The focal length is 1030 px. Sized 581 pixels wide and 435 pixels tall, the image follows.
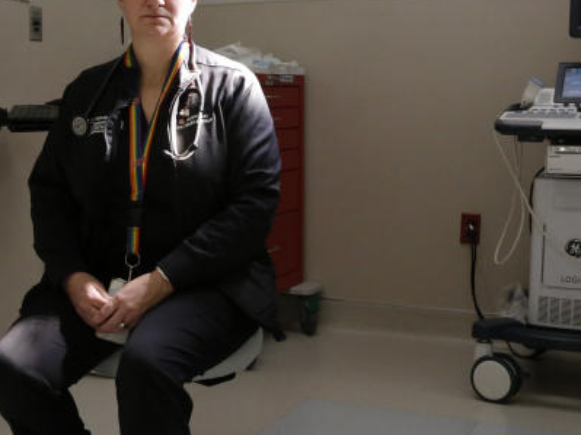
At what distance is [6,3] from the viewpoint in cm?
319

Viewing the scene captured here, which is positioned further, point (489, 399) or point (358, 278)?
point (358, 278)

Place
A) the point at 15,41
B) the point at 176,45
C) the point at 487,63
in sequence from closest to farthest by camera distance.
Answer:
the point at 176,45 < the point at 15,41 < the point at 487,63

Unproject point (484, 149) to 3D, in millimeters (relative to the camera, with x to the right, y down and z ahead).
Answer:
(707, -252, 3925)

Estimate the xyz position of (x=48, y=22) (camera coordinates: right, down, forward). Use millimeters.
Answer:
(-811, -657, 3407)

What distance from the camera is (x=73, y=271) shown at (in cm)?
208

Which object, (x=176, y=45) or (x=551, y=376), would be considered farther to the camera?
(x=551, y=376)

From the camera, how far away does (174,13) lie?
2.12 m

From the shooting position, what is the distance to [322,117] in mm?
4164

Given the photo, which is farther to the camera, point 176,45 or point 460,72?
point 460,72

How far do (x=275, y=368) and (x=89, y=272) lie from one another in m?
1.63

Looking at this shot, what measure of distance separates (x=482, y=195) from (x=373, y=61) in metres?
0.66

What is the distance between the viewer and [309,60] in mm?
4155

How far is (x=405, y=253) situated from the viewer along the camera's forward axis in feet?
13.4

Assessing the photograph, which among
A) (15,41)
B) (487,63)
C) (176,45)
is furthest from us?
(487,63)

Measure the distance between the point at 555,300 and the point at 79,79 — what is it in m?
1.75

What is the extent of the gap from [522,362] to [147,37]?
212 centimetres

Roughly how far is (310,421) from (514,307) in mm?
842

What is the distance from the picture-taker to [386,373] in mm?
3618

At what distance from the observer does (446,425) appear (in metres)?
3.07

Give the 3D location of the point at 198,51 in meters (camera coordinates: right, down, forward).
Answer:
(-0.20, -0.36, 2.22)

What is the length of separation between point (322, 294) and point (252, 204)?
219cm

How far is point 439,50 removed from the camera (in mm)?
3949
